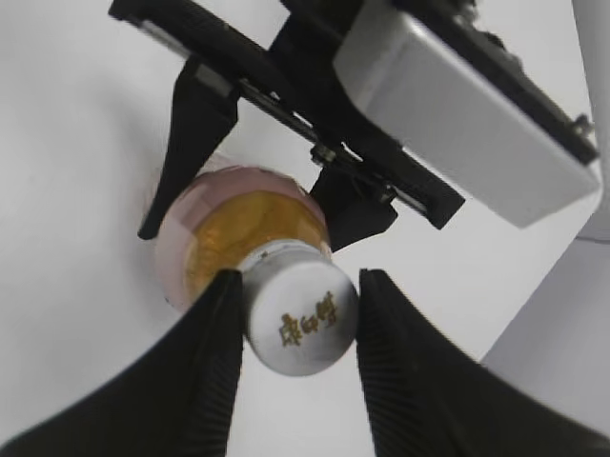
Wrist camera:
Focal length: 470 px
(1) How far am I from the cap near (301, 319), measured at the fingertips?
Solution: It measures 0.4 centimetres.
